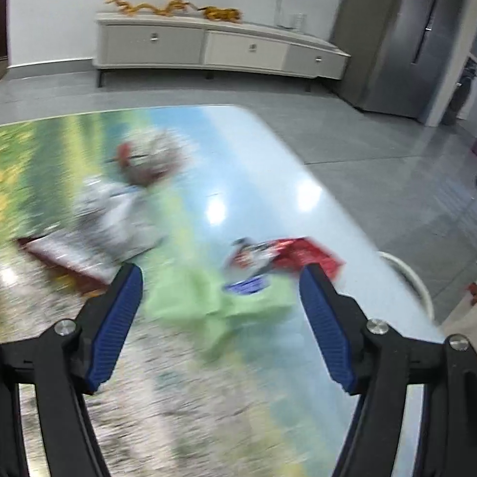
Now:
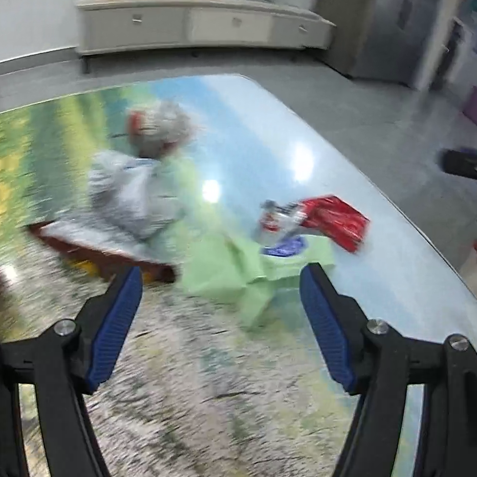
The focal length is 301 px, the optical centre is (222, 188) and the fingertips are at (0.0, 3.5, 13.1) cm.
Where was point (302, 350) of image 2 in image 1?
[255, 381]
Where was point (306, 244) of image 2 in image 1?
[271, 283]
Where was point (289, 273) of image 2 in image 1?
[249, 309]
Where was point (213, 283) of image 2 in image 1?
[176, 310]
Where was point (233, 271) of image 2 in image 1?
[196, 302]
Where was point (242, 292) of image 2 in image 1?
[202, 322]
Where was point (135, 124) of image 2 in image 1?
[125, 153]
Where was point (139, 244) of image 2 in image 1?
[113, 267]
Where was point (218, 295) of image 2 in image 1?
[179, 322]
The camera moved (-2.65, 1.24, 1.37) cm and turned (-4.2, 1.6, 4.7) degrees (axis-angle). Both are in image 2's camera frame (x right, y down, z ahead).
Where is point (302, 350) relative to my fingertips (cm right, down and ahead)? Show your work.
Same point in image 1: (255, 381)
Lens distortion: too large to triangulate
Estimated depth ≈ 18.2 cm
Right of the camera ≈ 5.6 cm
Down from the camera ≈ 11.2 cm
From the fingertips = (right, down, depth) - fingertips = (5.6, 11.2, 18.2) - (0.0, 3.5, 13.1) = (5.6, 7.7, 5.1) cm
Would closing now pinch that exact spot? no
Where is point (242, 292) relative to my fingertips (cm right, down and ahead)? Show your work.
Same point in image 1: (202, 322)
Lens distortion: significant, but it mostly cancels in the depth
With the camera's turn undone = (202, 322) rotated by (4.2, -1.6, -4.7) degrees = (204, 298)
Parallax in x = 204 - 242 = -38 px
Pixels from centre = 204 - 222 = -18 px
Depth = (focal length * move right - pixels from centre * move ahead) / parallax = (301 * (-2.65) - (-18) * 1.37) / (-38) = (-797.65 - (-24.66)) / (-38) = -772.99 / (-38) = 20.3 cm
Right of the camera ≈ 1.4 cm
Down from the camera ≈ 7.3 cm
From the fingertips = (right, down, depth) - fingertips = (1.4, 7.3, 20.3) - (0.0, 3.5, 13.1) = (1.4, 3.8, 7.2) cm
Would closing now pinch that exact spot? no
